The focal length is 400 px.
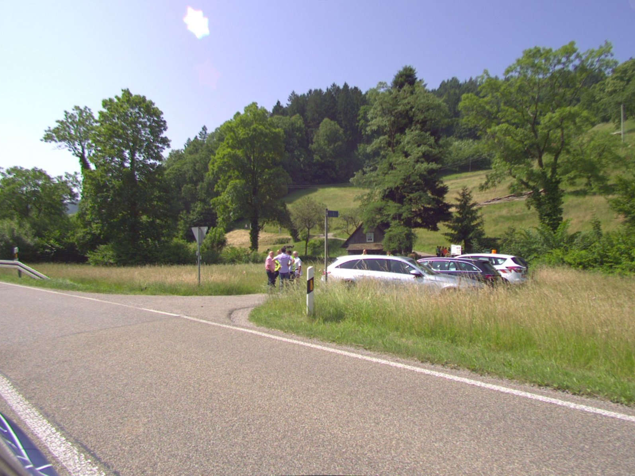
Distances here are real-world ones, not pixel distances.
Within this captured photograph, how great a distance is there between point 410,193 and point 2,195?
49.1 meters

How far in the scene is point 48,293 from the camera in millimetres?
11527

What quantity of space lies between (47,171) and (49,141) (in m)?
7.80

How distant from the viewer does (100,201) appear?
4123 cm

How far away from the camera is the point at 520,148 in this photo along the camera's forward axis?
41.7 m

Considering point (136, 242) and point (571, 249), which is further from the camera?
point (136, 242)

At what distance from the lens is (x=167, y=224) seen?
145 ft

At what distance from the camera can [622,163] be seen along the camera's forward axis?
7057 centimetres

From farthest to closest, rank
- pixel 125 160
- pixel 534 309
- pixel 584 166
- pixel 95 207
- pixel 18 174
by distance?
pixel 18 174
pixel 125 160
pixel 95 207
pixel 584 166
pixel 534 309

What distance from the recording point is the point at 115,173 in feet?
135

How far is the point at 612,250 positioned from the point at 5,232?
54.8 metres

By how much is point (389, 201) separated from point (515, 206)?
3581 centimetres

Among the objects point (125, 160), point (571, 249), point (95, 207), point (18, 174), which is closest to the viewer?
point (571, 249)

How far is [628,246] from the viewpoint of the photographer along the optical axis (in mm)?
23763

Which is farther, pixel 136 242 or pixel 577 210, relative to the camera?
pixel 577 210

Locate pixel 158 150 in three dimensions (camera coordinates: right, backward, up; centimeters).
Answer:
(-1763, -4449, 951)

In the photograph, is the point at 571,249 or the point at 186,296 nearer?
the point at 186,296

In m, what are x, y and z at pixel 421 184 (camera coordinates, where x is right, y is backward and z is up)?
(11.62, -44.00, 5.78)

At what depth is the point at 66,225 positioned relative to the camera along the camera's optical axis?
170ft

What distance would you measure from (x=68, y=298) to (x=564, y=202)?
41062mm

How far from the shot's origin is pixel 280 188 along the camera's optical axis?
5451cm

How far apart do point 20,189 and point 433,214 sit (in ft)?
167

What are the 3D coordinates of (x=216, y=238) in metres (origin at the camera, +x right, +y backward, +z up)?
(-15.14, -60.06, -0.02)
